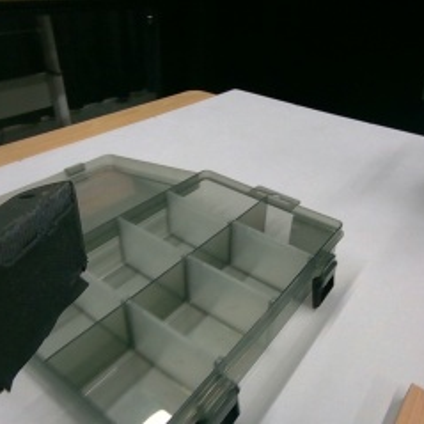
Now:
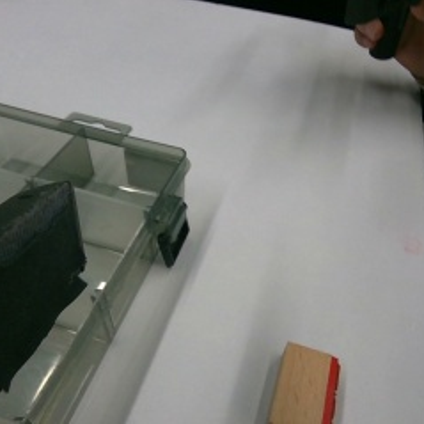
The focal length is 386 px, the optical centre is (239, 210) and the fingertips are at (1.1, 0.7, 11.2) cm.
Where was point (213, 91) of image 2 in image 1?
[362, 188]
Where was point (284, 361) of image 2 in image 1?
[406, 398]
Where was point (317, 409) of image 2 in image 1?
out of view
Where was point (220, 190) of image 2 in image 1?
[361, 264]
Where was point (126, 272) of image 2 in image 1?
[284, 304]
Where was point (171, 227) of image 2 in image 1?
[324, 275]
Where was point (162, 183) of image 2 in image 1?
[319, 244]
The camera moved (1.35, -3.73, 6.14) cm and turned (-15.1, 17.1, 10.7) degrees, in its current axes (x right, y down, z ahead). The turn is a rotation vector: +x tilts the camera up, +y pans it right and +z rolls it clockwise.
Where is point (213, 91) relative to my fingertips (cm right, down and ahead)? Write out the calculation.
Match in image 1: (362, 188)
Lens distortion: small
Corrected for the turn = (362, 188) rotated by (15.1, -17.1, -10.7) degrees = (230, 73)
Shift in y = 73 - 91 = -18 px
Pixels from centre = 73 - 210 = -137 px
Depth = (focal length * move down - pixels from centre * move ahead) / shift = (386 * (-3.73) - (-137) * 6.14) / (-18) = (-1439.78 - (-841.18)) / (-18) = -598.6 / (-18) = 33.3 cm
Right of the camera = (x - centre x) * depth / focal length = (213 - 239) * 33.3 / 386 = -2.2 cm
Down from the camera = (y - centre y) * depth / focal length = (91 - 210) * 33.3 / 386 = -10.3 cm
From the fingertips = (right, down, depth) - fingertips = (-2.2, -10.3, 33.3) - (1.1, 0.7, 11.2) = (-3.3, -11.0, 22.1) cm
Between the fingers? no
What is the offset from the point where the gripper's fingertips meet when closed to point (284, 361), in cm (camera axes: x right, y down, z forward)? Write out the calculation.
Match in image 1: (406, 398)
Lens distortion: small
Corrected for the turn = (406, 398) rotated by (15.1, -17.1, -10.7) degrees = (292, 256)
Shift in y = 256 - 361 = -105 px
Pixels from centre = 256 - 210 = 46 px
Depth = (focal length * move down - pixels from centre * move ahead) / shift = (386 * (-3.73) - 46 * 6.14) / (-105) = (-1439.78 - 282.44) / (-105) = -1722.22 / (-105) = 16.4 cm
Right of the camera = (x - centre x) * depth / focal length = (284 - 239) * 16.4 / 386 = 1.9 cm
Down from the camera = (y - centre y) * depth / focal length = (361 - 210) * 16.4 / 386 = 6.4 cm
From the fingertips = (right, down, depth) - fingertips = (1.9, 6.4, 16.4) - (1.1, 0.7, 11.2) = (0.8, 5.7, 5.2) cm
Between the fingers? no
